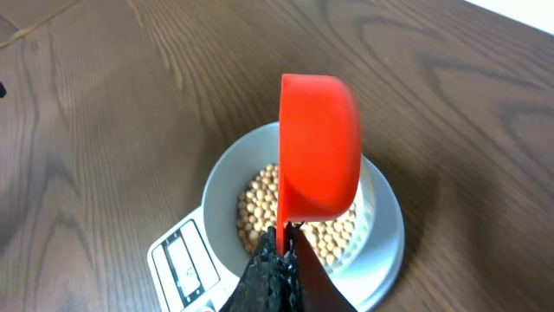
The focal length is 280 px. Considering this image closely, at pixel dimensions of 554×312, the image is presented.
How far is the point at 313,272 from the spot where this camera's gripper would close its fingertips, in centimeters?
2.8

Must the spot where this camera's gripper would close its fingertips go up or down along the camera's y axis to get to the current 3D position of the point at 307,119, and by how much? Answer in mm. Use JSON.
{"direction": "up", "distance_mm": 46}

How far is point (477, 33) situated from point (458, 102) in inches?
3.99

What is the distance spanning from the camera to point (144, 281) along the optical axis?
0.279 metres

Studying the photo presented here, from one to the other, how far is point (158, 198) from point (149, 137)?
98mm

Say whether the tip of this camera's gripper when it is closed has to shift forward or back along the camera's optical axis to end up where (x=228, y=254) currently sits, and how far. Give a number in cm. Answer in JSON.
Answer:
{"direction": "forward", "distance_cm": 9.9}

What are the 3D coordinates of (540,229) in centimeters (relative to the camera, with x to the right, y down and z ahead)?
(20.1, 5.6, 21.0)

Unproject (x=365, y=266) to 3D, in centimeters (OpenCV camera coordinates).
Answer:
(6.4, 7.8, 19.5)

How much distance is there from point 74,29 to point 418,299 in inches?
31.05

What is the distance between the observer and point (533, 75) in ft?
0.886

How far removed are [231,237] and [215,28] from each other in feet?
1.236

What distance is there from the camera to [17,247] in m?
0.347

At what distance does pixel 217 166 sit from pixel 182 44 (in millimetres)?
332

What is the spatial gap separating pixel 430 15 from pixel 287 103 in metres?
0.350

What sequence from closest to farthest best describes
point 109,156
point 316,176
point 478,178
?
point 316,176
point 478,178
point 109,156

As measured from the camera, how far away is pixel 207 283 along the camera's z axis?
240 mm

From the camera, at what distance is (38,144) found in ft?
1.449

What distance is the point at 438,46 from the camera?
1.048 feet

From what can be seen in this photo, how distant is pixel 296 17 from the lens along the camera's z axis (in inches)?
16.43

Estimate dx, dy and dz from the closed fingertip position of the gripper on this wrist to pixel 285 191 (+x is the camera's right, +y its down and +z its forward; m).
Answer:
(0.004, -0.023, -0.005)

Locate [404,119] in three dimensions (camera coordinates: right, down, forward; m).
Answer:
(0.133, -0.036, 0.286)

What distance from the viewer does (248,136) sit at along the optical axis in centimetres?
22.1

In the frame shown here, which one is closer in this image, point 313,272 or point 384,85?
point 313,272

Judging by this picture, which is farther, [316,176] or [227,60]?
[227,60]

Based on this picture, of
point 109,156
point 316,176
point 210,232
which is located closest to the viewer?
point 316,176

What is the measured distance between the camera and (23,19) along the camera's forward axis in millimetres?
663

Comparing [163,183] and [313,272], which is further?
[163,183]
